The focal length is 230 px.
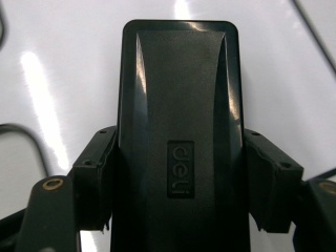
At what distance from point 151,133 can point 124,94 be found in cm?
1.8

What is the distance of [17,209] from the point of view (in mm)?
107

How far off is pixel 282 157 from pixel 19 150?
119 millimetres

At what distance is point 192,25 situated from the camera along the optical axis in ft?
0.285

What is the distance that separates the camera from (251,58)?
129mm

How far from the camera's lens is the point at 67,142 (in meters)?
0.113

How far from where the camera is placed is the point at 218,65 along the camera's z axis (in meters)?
0.084

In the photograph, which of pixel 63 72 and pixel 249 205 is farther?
pixel 63 72

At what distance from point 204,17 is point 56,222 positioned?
128 mm

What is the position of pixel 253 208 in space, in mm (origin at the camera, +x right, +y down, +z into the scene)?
(27, 26, 74)

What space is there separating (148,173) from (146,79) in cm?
3.4

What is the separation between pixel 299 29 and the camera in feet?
0.445

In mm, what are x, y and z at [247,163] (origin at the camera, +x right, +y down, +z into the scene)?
(27, 13, 79)

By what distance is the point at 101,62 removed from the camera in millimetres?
123

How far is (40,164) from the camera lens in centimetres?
11.2

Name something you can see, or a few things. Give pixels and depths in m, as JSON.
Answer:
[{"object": "glossy board", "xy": [77, 79], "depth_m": 0.120}, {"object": "eraser", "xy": [181, 105], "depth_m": 0.081}]

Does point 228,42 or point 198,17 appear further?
point 198,17

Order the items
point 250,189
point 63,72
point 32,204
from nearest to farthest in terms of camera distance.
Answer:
point 32,204 → point 250,189 → point 63,72
